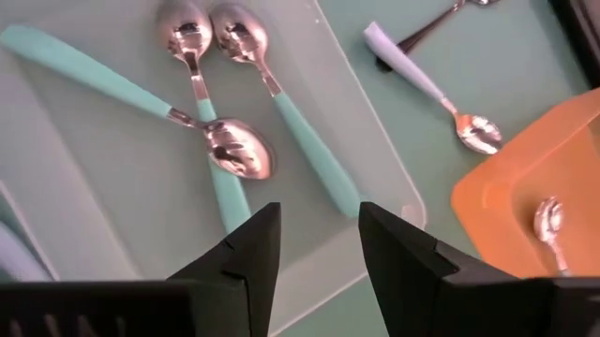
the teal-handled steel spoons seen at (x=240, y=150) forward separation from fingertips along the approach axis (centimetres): 11
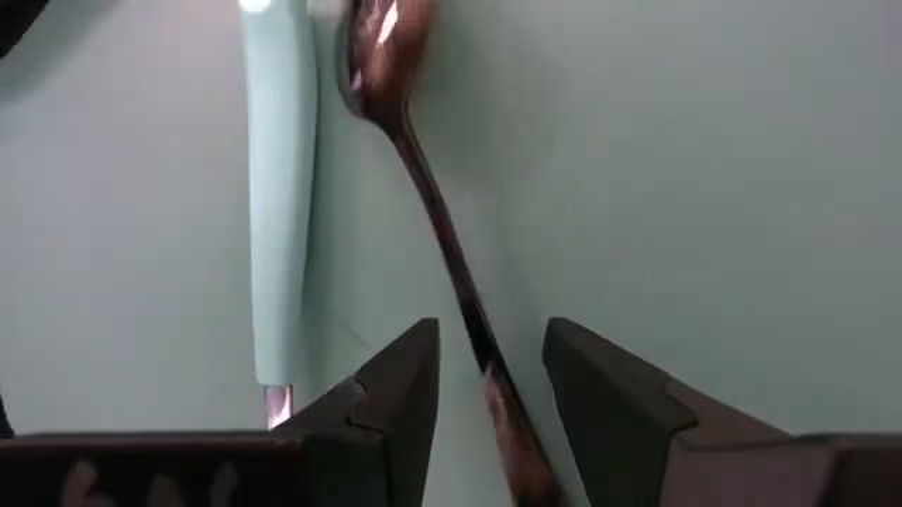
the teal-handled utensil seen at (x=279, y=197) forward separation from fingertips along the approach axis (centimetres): 2
